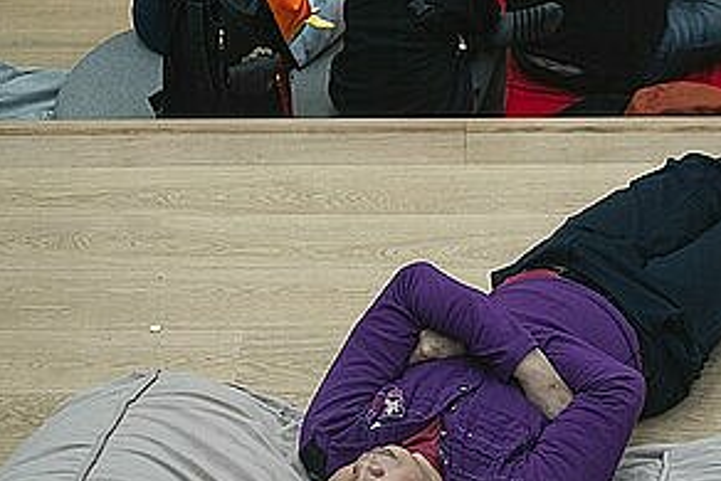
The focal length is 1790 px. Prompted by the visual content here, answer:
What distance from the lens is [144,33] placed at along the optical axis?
347cm

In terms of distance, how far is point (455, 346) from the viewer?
231cm

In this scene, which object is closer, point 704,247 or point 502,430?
point 502,430

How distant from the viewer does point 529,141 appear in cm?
305

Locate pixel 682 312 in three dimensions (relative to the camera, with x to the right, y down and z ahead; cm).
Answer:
(45, 10, 250)

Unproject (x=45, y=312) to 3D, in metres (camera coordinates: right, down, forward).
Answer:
(-0.48, 0.11, 2.75)

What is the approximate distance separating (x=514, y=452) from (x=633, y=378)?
0.19 meters

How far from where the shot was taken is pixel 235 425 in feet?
7.42

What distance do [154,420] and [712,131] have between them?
1.27m

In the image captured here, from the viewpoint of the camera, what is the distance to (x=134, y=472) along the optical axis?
207 cm

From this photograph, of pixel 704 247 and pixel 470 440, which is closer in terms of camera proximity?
pixel 470 440

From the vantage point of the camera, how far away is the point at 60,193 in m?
3.00

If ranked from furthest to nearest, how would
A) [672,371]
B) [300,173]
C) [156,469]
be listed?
[300,173], [672,371], [156,469]

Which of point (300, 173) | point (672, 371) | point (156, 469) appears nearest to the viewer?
point (156, 469)

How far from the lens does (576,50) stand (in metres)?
3.48

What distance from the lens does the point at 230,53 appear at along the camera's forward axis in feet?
10.3

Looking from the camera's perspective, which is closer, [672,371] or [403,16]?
[672,371]

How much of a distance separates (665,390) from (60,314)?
3.02 feet

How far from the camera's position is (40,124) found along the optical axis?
3.16m

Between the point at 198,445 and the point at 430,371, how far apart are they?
1.04 feet

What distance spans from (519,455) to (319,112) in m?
1.27

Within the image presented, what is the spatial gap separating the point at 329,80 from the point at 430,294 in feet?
3.49

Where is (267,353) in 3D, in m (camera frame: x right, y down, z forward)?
(-0.13, 0.17, 2.64)
